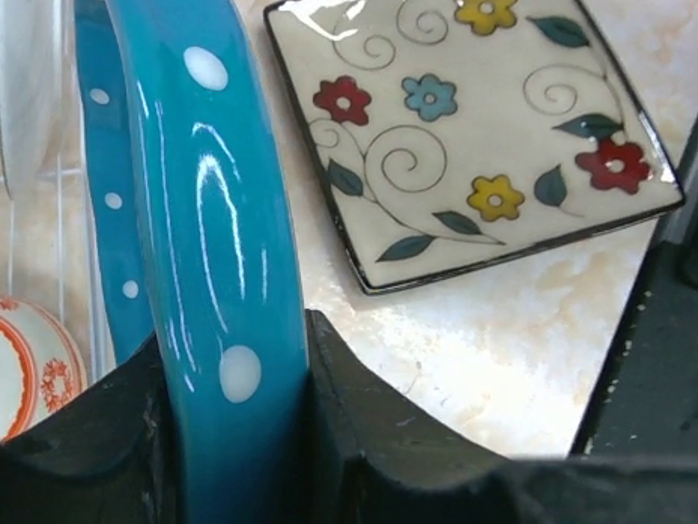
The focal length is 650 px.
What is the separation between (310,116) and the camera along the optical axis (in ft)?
1.337

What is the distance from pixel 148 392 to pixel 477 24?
426mm

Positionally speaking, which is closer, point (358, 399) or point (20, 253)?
point (358, 399)

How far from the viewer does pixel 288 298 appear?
10.2cm

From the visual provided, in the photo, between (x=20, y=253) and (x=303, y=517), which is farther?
(x=20, y=253)

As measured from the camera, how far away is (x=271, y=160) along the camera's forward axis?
10.2 centimetres

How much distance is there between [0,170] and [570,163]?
363 mm

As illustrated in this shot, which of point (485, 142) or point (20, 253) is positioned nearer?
point (20, 253)

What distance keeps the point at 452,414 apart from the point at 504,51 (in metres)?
0.244

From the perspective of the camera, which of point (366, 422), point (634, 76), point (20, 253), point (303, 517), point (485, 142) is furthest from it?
point (634, 76)

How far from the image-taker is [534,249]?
399 mm

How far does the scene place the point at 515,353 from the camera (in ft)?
1.312

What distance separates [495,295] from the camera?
0.410m

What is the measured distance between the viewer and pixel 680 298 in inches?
16.68

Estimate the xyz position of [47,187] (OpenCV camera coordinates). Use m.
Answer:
(-0.191, -0.047, 0.388)

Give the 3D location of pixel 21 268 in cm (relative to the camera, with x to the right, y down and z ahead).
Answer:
(-19.8, 0.4, 36.9)

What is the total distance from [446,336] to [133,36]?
32.5 cm

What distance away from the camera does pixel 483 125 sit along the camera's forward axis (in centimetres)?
43.4

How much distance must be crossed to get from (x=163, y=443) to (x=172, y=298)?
2.0 cm

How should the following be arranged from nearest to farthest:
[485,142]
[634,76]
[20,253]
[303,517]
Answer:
[303,517] → [20,253] → [485,142] → [634,76]

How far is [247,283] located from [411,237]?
0.307m

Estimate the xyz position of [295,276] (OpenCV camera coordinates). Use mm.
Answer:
(-9, 2, 105)

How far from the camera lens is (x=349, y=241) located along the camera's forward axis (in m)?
0.385
